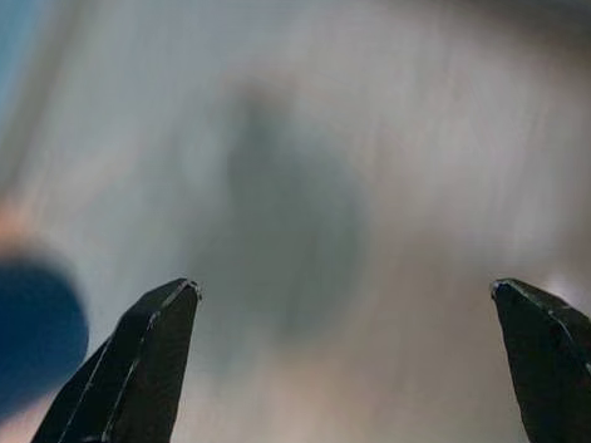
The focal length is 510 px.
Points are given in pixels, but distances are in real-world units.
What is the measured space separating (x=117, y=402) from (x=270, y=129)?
1.721 feet

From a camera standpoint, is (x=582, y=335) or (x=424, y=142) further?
(x=424, y=142)

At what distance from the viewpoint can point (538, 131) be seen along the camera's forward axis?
1.648 ft

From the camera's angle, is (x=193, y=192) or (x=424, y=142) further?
(x=193, y=192)

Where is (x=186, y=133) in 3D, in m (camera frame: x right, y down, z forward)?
(-0.130, -0.105, 0.614)

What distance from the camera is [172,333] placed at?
3.84 inches

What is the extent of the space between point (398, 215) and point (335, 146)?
10.2cm

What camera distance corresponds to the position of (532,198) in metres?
0.51

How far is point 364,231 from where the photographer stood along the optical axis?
0.56m

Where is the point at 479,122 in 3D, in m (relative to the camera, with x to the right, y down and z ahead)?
(0.189, -0.102, 0.518)

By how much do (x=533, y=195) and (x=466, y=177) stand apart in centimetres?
6.8

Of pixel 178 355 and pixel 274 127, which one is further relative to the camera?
pixel 274 127

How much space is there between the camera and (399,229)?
1.795 feet

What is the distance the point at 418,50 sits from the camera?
0.53 meters

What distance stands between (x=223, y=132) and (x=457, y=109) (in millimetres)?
262

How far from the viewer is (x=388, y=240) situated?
1.807 feet

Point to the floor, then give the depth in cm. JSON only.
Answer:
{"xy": [408, 160], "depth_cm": 54.0}

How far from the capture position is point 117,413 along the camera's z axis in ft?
0.23
